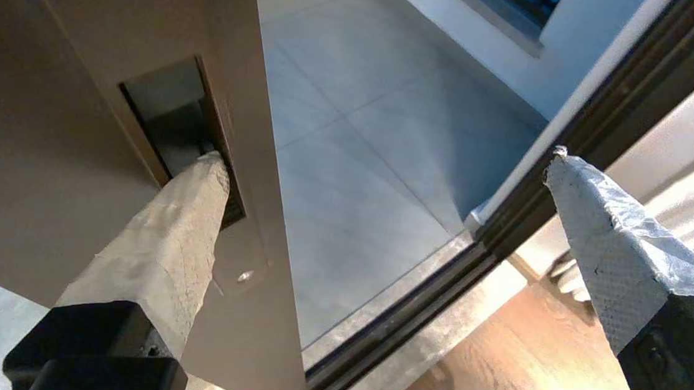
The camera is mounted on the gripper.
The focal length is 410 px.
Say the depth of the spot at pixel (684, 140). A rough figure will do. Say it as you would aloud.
Sixty-eight centimetres
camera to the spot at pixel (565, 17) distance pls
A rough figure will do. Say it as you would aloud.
One hundred twenty-five centimetres
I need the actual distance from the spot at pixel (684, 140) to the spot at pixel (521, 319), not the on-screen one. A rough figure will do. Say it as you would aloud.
Sixty-four centimetres
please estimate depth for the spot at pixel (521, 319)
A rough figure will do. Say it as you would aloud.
One hundred thirteen centimetres
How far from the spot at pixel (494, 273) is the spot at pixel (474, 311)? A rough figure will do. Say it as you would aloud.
Fourteen centimetres
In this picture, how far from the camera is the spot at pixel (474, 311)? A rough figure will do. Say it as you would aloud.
One hundred thirteen centimetres
